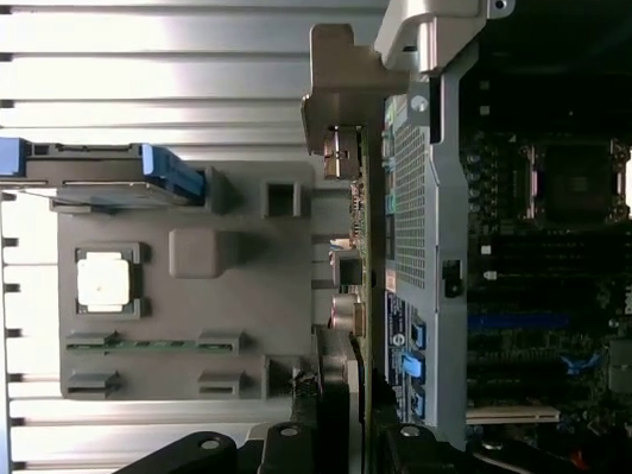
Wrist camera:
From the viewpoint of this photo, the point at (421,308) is 28.0 cm away.
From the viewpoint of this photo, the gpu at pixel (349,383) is 13.3 cm away.
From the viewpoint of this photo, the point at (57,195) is 30.2 cm away.
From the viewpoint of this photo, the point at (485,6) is 24.8 cm away.
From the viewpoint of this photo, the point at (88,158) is 25.5 cm away.
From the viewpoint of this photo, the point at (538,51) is 34.5 cm away.
